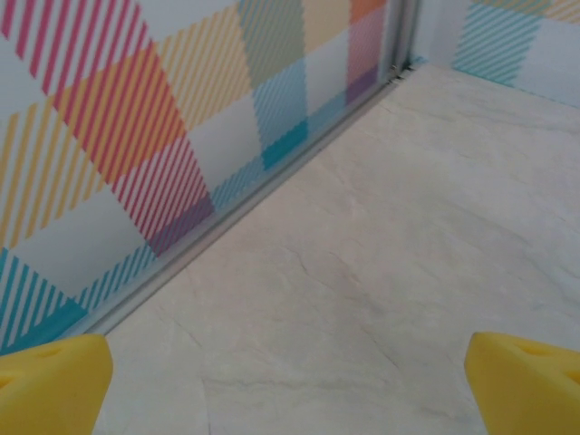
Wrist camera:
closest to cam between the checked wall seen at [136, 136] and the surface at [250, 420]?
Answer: surface at [250, 420]
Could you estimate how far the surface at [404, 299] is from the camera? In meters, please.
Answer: 0.295
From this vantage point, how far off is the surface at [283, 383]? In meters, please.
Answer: 0.263
